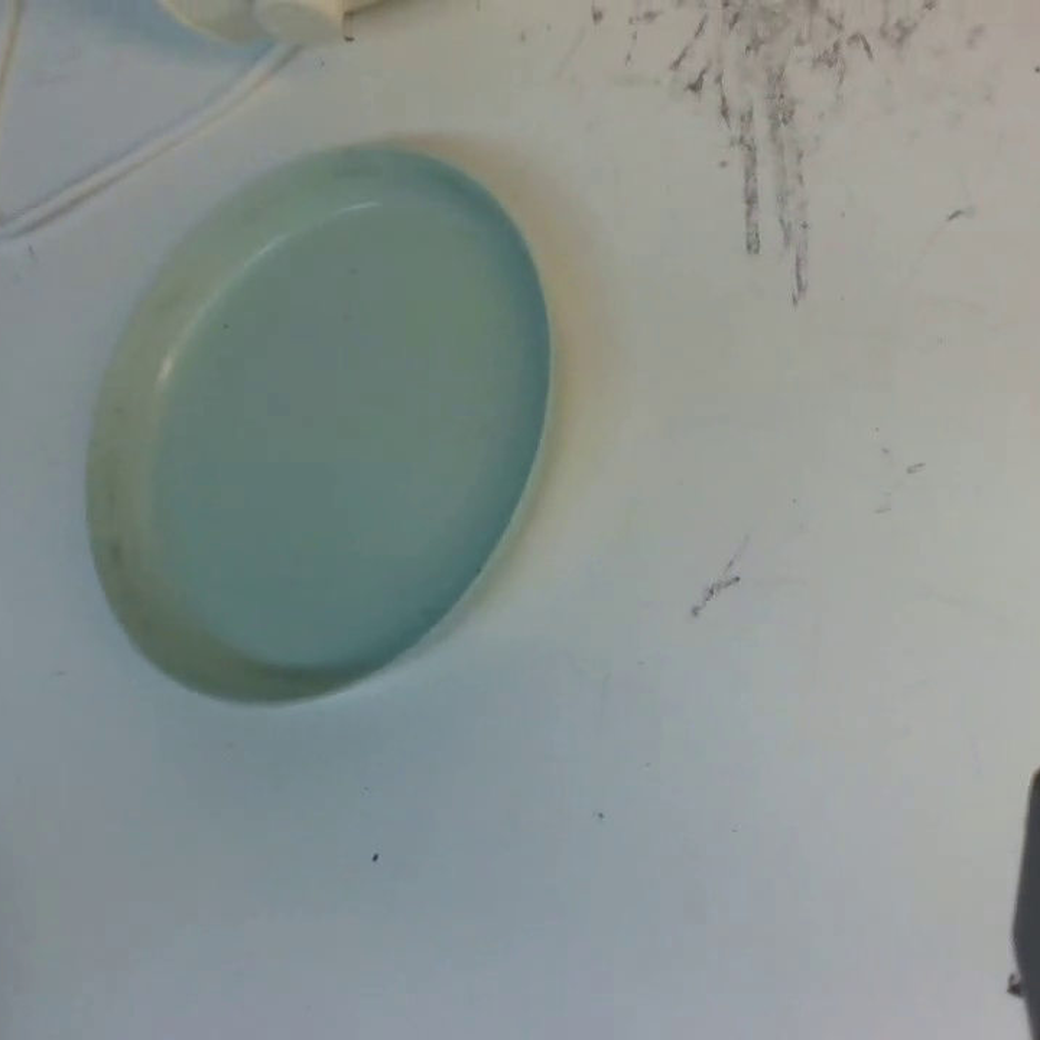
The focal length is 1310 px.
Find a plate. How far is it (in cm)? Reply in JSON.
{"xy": [319, 416], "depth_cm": 44.9}
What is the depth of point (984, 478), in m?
0.337
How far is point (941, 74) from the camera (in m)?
0.368
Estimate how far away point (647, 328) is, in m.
0.397
